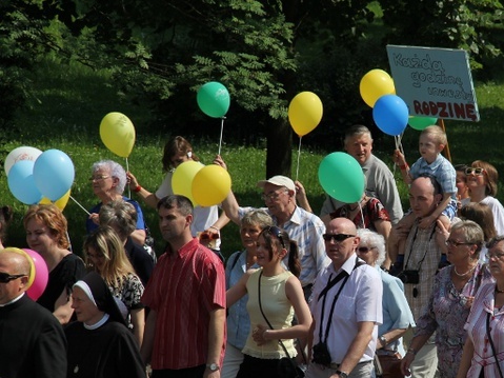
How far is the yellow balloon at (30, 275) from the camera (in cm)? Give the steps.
Endpoints: (7, 247), (29, 288)
Real size ≈ 26.2 cm
Size in pixels = √((29 − 7)² + (288 − 247)²) = 47 px
Focal length ≈ 2370 px
Distance from the camera = focal length × real size / size in pixels = 2370 × 26.2 / 47 = 1321.1 cm
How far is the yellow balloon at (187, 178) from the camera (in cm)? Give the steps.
Endpoints: (191, 160), (181, 195)
Real size ≈ 30.7 cm
Size in pixels = √((191 − 181)² + (195 − 160)²) = 36 px
Distance from the camera = focal length × real size / size in pixels = 2370 × 30.7 / 36 = 2021.1 cm
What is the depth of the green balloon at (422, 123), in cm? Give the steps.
Endpoints: (408, 122), (436, 123)
Real size ≈ 29.6 cm
Size in pixels = √((436 − 408)² + (123 − 122)²) = 28 px
Distance from the camera = focal length × real size / size in pixels = 2370 × 29.6 / 28 = 2505.4 cm
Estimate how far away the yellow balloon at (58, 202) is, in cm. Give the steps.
Endpoints: (38, 203), (70, 194)
Real size ≈ 28.8 cm
Size in pixels = √((70 − 38)² + (203 − 194)²) = 33 px
Distance from the camera = focal length × real size / size in pixels = 2370 × 28.8 / 33 = 2068.4 cm
